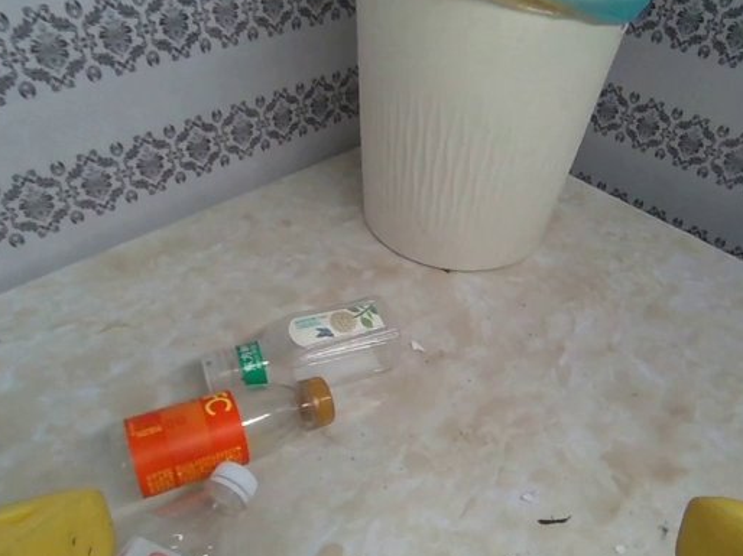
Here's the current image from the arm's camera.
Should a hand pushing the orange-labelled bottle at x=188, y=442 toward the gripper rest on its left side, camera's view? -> yes
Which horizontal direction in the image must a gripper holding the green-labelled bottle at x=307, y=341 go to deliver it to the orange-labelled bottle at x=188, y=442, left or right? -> left
